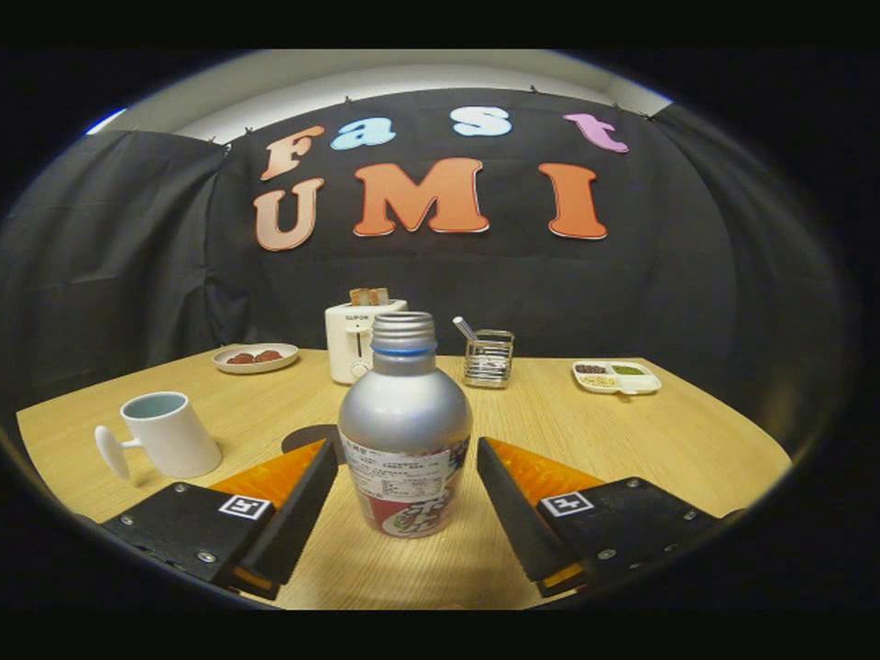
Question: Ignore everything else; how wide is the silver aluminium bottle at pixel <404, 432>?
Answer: About 6.5 cm, judging by the image.

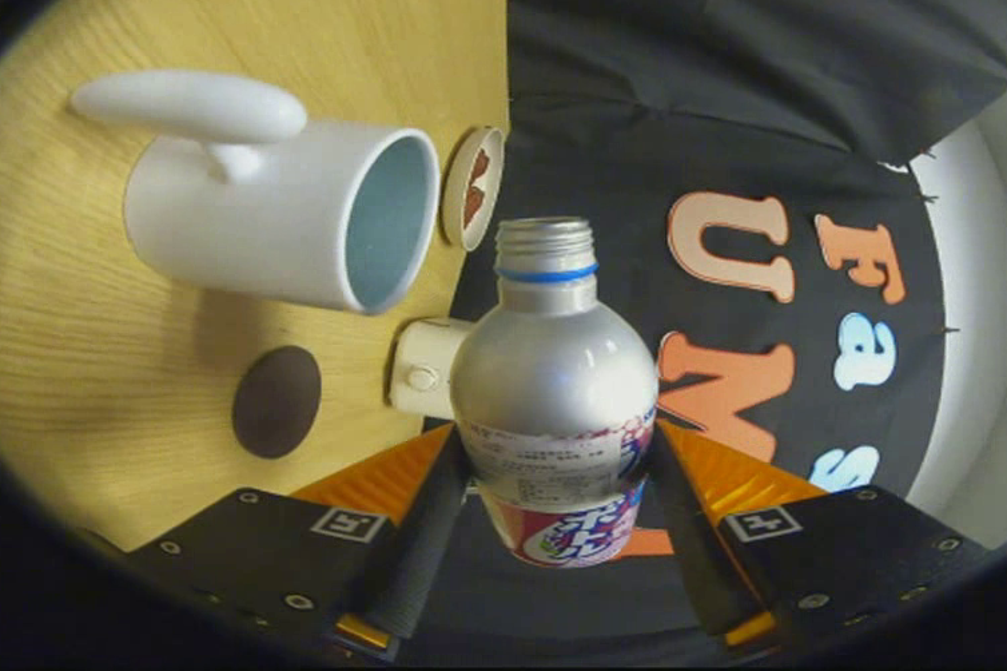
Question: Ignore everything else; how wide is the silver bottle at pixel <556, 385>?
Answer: About 5.9 cm, judging by the image.

